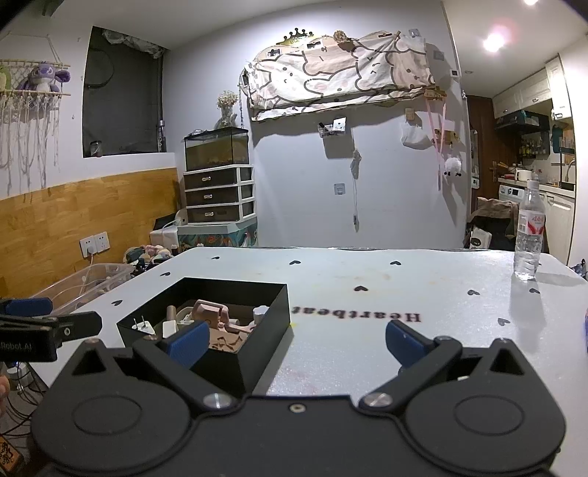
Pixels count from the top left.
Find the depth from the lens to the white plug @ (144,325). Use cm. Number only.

34

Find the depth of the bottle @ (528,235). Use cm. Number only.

45

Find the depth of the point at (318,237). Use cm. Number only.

146

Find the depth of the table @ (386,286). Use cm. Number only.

54

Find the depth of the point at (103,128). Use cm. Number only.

105

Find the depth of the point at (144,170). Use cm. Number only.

133

